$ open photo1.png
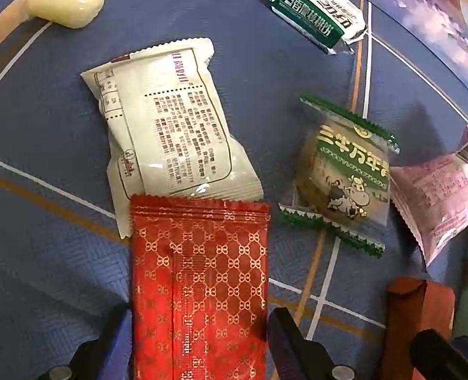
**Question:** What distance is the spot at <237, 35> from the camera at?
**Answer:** 0.178 metres

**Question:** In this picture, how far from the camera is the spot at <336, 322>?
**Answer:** 0.140 metres

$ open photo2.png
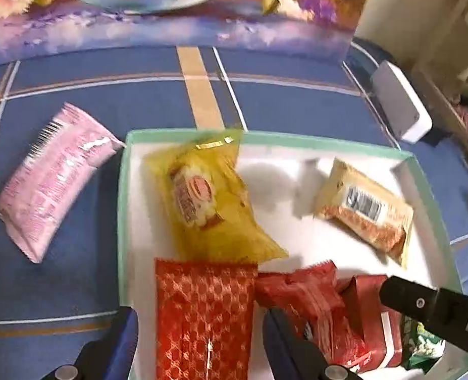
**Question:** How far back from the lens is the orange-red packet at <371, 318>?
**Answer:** 0.187 metres

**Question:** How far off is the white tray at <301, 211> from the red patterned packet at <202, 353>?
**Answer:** 0.143 metres

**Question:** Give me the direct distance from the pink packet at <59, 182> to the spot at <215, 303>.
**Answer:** 0.125 metres

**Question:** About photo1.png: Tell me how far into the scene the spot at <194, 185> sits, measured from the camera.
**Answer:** 0.129 metres

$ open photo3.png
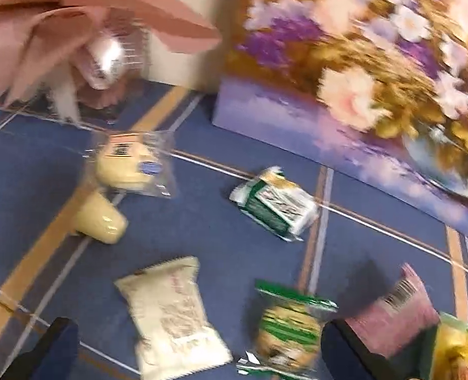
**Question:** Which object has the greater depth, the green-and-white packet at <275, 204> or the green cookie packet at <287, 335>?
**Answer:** The green-and-white packet

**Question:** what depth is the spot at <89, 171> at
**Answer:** 0.269 metres

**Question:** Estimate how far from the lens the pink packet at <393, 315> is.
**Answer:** 0.209 metres

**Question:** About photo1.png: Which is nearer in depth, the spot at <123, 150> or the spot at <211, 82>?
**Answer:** The spot at <123, 150>

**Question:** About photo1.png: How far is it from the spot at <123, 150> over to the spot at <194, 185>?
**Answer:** 0.033 metres

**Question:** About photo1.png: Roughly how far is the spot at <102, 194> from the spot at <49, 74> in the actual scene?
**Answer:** 0.075 metres

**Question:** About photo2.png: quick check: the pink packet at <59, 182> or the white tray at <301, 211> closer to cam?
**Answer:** The pink packet

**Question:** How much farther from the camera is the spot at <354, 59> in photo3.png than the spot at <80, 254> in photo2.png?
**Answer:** 0.115 metres

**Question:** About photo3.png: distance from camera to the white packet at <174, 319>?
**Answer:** 0.203 metres

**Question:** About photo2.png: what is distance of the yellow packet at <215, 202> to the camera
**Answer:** 0.184 metres

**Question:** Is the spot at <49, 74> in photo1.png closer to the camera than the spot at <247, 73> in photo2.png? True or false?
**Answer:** True

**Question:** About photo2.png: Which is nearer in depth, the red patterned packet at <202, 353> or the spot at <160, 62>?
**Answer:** The red patterned packet at <202, 353>

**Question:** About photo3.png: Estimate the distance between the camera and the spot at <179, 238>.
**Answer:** 0.272 metres

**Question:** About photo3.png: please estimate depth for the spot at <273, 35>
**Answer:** 0.319 metres

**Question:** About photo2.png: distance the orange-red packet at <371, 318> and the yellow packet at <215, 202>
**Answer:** 0.134 metres

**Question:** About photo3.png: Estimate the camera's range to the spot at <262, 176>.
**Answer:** 0.308 metres

